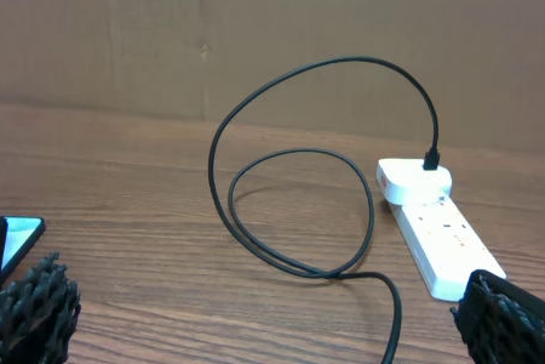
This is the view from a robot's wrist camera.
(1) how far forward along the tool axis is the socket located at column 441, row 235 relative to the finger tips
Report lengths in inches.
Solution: 8.9
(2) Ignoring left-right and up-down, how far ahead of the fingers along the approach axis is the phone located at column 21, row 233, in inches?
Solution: 8.7
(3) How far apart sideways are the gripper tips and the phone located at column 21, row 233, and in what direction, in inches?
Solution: left by 9.2
